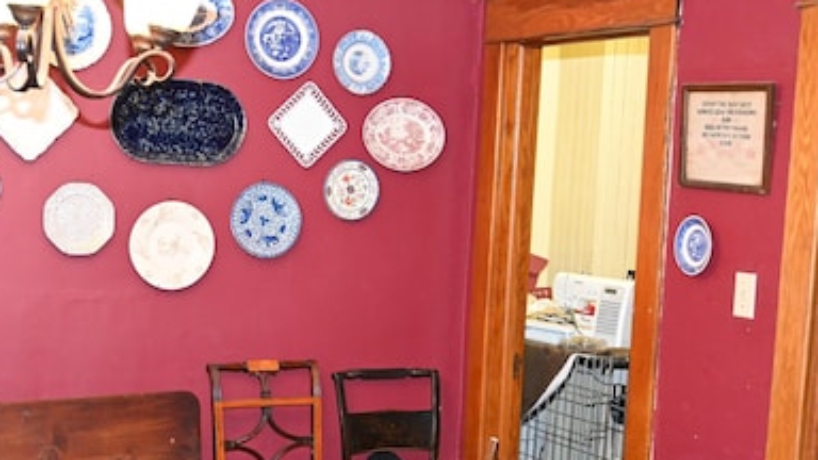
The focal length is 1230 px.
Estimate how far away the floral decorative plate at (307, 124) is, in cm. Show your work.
Edge pixels: (283, 148), (332, 102)
Real size: about 23.2 cm
Size in pixels = sqrt((332 - 283)^2 + (148 - 102)^2) = 67 px
Distance from the camera = focal length * real size / size in pixels = 1230 * 23.2 / 67 = 425.9 cm
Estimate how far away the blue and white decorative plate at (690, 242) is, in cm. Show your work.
Edge pixels: (693, 214), (693, 277)
Real size: about 17.9 cm
Size in pixels = 277 - 214 = 63 px
Distance from the camera = focal length * real size / size in pixels = 1230 * 17.9 / 63 = 349.5 cm
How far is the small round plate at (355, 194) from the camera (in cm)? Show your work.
Edge pixels: (351, 159), (351, 222)
Real size: about 22.2 cm
Size in pixels = 222 - 159 = 63 px
Distance from the camera = focal length * real size / size in pixels = 1230 * 22.2 / 63 = 433.4 cm
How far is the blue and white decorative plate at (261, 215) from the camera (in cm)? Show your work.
Edge pixels: (266, 181), (266, 259)
Real size: about 27.1 cm
Size in pixels = 259 - 181 = 78 px
Distance from the camera = focal length * real size / size in pixels = 1230 * 27.1 / 78 = 427.3 cm
